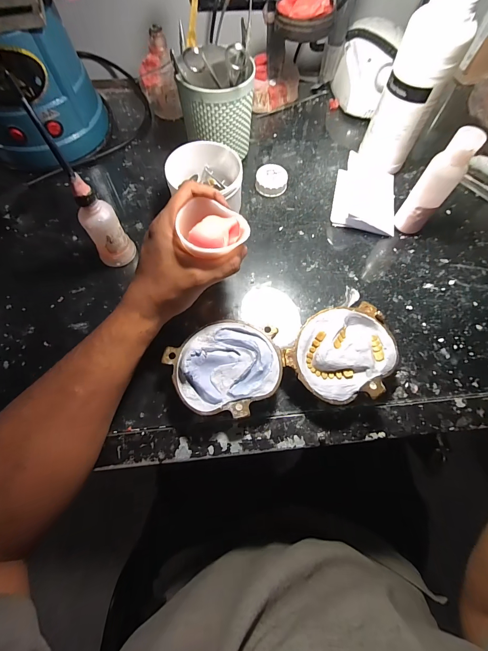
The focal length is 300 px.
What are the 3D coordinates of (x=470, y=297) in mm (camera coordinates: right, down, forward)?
(274, -34, 361)

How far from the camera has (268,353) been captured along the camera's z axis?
298 mm

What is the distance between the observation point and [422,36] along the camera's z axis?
0.312 meters

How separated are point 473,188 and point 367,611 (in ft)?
1.719

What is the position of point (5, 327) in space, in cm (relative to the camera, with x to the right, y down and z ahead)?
(-26.6, 0.2, 33.1)

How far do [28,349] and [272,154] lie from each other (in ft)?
1.379

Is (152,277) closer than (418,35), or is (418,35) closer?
(152,277)

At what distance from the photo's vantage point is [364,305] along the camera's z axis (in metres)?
0.318

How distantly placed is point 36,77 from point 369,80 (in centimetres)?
44.8

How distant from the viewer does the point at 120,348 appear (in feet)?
0.859

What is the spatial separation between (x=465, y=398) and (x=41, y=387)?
409 millimetres

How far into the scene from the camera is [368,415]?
30.7cm

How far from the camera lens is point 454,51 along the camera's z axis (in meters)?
0.302

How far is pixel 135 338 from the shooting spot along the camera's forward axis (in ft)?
0.878

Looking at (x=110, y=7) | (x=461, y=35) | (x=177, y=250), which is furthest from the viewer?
(x=110, y=7)

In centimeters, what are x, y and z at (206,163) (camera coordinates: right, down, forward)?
(-5.0, -21.6, 39.6)

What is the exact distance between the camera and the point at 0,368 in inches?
12.41

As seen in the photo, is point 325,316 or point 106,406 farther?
point 325,316

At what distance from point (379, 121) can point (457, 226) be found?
0.173 m

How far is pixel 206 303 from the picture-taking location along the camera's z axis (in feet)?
1.154

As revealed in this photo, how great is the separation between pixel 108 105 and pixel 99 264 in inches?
11.64

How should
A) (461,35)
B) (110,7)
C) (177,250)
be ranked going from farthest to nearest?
(110,7), (461,35), (177,250)
